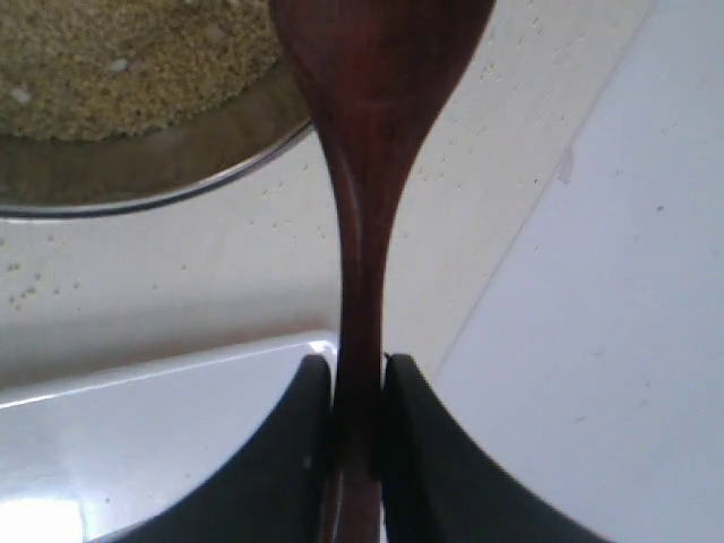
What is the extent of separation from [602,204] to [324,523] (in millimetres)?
293

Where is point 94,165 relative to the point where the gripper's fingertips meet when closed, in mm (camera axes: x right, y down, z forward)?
(-58, -50, 5)

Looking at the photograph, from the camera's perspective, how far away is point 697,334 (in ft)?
0.998

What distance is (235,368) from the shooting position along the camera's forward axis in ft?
0.996

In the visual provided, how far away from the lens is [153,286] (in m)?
0.233

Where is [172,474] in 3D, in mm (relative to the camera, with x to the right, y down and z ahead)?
(-114, 138, 342)

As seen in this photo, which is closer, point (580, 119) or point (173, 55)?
point (173, 55)

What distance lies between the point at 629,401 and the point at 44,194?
338mm

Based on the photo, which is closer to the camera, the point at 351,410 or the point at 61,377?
the point at 351,410

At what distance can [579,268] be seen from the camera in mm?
356

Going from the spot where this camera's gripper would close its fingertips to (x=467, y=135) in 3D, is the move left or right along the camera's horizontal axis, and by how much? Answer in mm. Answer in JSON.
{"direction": "right", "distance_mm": 55}

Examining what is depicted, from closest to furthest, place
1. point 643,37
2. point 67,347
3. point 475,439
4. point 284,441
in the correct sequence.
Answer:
1. point 284,441
2. point 67,347
3. point 643,37
4. point 475,439

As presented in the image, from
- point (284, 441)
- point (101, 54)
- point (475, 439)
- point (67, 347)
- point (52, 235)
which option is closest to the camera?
point (284, 441)

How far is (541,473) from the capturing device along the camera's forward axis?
403 millimetres

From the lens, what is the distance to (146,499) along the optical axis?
0.344 meters

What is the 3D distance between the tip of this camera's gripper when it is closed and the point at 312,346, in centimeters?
21.2

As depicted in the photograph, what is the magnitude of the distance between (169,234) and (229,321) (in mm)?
70

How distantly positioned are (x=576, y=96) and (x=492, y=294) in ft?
0.520

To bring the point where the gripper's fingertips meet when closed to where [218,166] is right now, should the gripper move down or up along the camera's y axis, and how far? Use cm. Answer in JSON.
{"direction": "up", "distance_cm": 5.1}

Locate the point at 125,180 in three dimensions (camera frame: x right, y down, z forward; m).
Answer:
(-0.053, -0.015, 0.125)

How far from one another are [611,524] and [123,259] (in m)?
0.338

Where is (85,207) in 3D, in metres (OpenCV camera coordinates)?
(-0.057, -0.008, 0.117)

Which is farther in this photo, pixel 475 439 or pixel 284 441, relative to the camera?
pixel 475 439

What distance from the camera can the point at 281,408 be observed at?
0.092 metres

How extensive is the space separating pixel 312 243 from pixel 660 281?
0.651 ft

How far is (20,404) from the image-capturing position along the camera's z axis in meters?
0.232

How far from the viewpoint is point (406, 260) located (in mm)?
331
